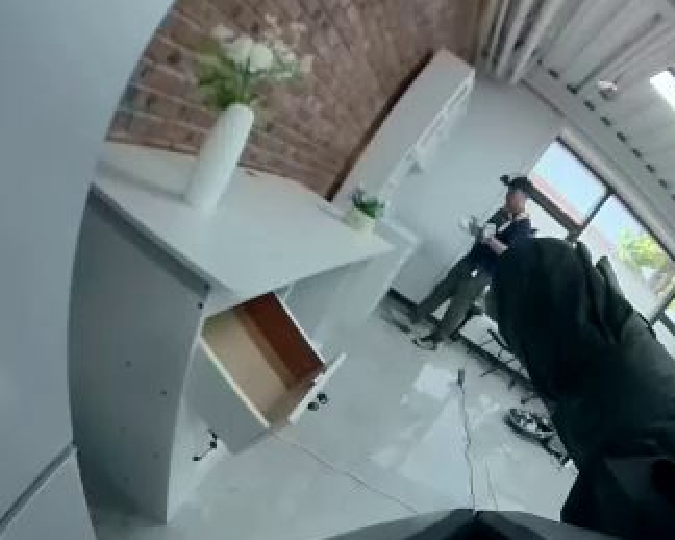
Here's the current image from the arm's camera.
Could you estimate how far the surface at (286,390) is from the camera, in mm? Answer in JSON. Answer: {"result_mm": 781}
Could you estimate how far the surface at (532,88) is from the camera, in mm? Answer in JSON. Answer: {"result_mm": 2831}
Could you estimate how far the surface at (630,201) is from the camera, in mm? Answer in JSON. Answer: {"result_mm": 2689}
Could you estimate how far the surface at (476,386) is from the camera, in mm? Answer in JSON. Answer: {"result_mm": 2399}
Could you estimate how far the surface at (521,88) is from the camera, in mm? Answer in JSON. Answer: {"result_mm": 2868}
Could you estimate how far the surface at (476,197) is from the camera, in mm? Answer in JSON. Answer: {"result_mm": 3117}
